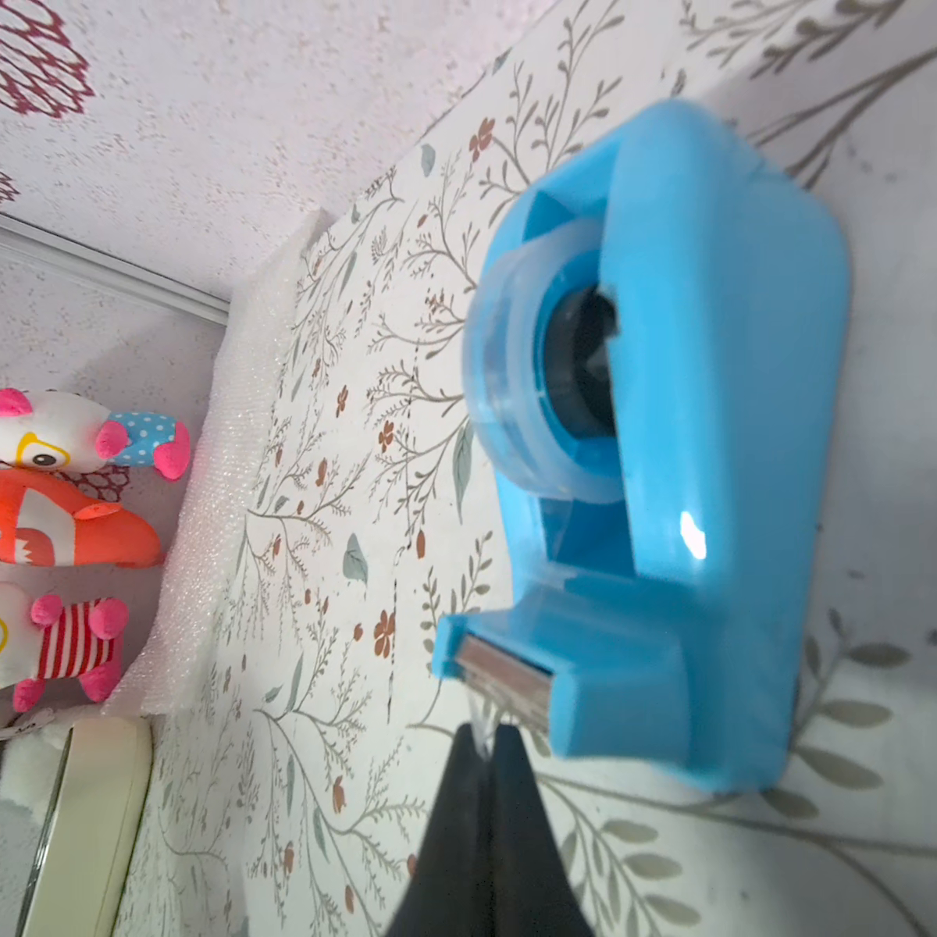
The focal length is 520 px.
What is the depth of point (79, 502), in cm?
61.6
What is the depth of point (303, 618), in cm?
27.3
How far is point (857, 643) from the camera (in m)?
0.079
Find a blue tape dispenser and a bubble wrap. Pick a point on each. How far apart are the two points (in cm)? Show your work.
Blue tape dispenser: at (658, 314), depth ≈ 7.1 cm
Bubble wrap: at (158, 688), depth ≈ 50.7 cm
Difference across the image ≈ 41.0 cm
Depth difference = 50.7 - 7.1 = 43.6 cm
Distance = √(difference across the image² + depth difference²) = √(41.0² + 43.6²) = 59.8 cm
